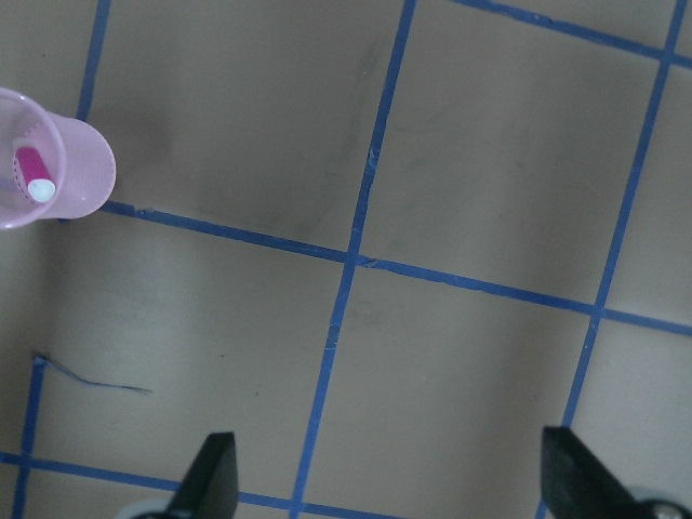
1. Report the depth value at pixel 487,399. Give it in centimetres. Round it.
Pixel 487,399 sits about 48 centimetres away.
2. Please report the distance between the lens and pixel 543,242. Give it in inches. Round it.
It's 18 inches away.
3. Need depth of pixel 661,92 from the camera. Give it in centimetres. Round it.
Maybe 45 centimetres.
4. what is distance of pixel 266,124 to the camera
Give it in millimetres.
Roughly 431 millimetres from the viewpoint.
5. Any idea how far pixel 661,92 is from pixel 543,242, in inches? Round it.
About 7 inches, straight-line.
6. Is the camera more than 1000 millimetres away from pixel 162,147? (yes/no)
no
